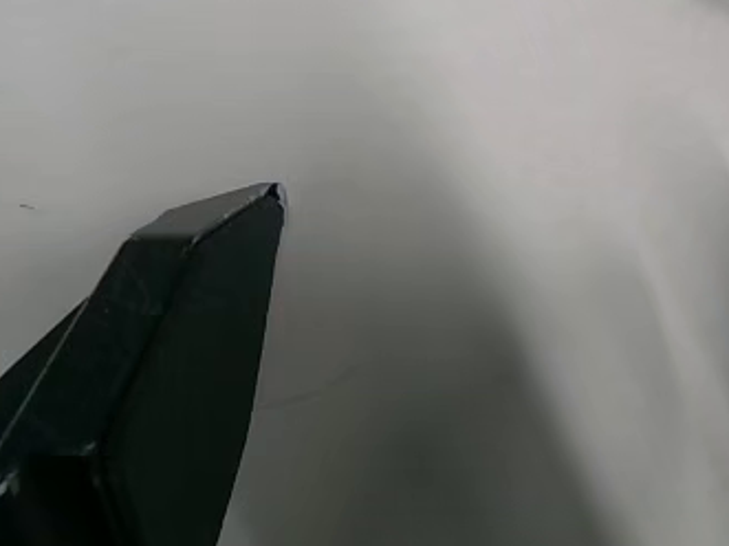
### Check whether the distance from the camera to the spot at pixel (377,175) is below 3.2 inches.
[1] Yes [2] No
2

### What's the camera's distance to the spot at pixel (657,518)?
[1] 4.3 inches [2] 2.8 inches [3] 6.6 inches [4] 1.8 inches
1

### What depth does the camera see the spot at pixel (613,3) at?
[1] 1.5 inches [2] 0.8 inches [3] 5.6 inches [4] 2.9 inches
3

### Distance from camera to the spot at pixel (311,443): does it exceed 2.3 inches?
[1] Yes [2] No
1

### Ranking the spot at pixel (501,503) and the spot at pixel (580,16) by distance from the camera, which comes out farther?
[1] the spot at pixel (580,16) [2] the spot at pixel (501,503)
1

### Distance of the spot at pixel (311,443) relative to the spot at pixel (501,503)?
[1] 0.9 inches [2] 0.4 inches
1

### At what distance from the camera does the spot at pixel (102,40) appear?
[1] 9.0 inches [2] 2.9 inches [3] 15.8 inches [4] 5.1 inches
4

